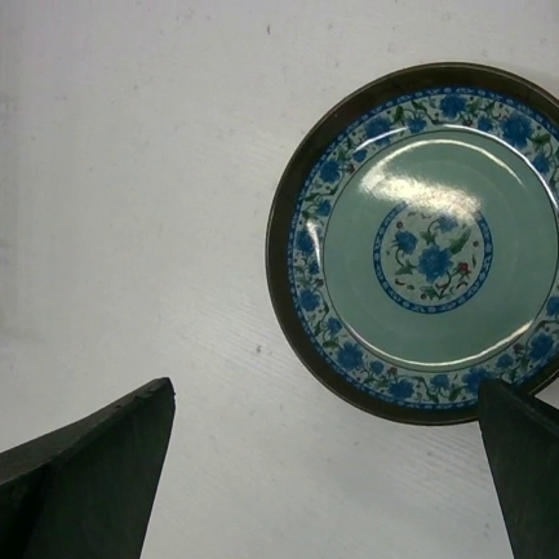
The axial distance from the jaws to the blue floral plate near (446, 240) is 90 millimeters.
With respect to the fingers, the blue floral plate near (446, 240) is located on the right.
